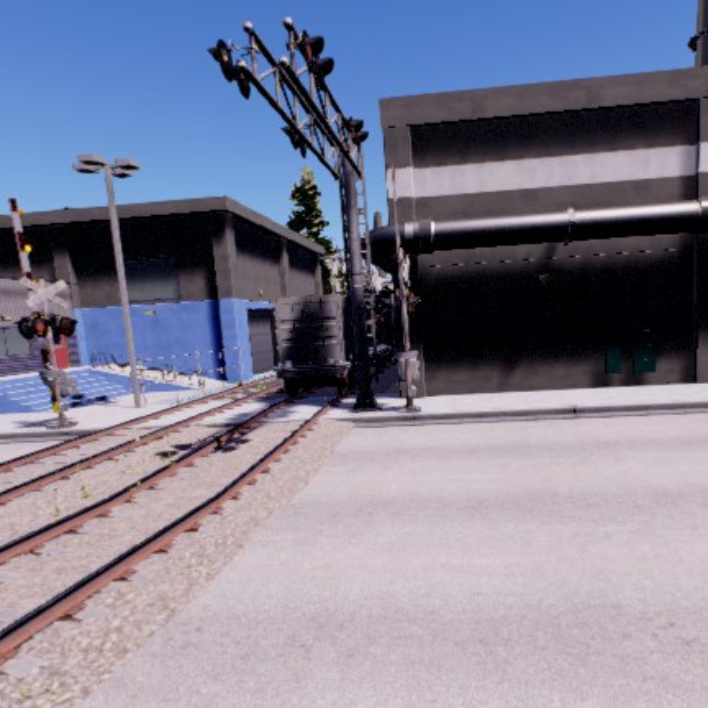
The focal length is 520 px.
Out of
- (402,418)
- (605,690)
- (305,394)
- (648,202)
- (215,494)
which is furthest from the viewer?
(305,394)

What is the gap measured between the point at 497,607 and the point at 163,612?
385 cm

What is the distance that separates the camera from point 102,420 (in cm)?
2056

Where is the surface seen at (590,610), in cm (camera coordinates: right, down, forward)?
(255, 277, 520)

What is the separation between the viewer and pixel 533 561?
21.1 feet

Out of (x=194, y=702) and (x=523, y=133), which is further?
(x=523, y=133)

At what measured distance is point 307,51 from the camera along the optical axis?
10.3 m

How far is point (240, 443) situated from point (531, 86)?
15580mm

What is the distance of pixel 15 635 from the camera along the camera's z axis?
5.57 meters

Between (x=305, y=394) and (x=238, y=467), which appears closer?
(x=238, y=467)

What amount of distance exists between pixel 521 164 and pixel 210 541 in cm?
1680

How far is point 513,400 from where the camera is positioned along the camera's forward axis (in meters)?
17.6

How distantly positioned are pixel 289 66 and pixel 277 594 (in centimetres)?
915

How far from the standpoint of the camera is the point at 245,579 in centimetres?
688

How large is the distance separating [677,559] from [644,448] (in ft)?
18.9

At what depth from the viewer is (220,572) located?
715 cm

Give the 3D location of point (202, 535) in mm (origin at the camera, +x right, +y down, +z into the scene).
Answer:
(-2302, 2828, 8263)

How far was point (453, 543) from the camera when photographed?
726 cm

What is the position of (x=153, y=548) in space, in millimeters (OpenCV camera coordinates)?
(-2822, 2801, 7702)

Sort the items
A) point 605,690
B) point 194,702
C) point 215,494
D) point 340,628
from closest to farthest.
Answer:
point 605,690 → point 194,702 → point 340,628 → point 215,494

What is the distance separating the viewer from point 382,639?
5161mm

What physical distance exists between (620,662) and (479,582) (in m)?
1.95
